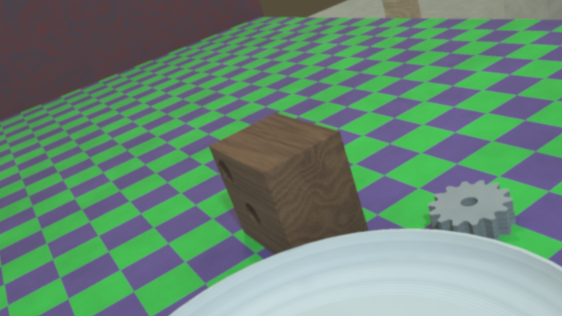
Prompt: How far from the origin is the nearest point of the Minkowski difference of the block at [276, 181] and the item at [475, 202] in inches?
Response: 1.5 in

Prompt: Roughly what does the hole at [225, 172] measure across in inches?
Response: 0.7 in

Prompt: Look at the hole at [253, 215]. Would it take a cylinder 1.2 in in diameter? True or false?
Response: false

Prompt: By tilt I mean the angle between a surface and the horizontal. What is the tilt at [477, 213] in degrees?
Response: 0 degrees

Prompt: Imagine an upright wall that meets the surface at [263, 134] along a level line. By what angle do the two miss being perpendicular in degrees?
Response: 0 degrees

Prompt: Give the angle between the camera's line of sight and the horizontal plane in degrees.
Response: 23 degrees

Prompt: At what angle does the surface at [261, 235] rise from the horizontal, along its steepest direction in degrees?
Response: 90 degrees

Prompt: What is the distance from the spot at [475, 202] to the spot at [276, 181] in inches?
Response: 4.3 in

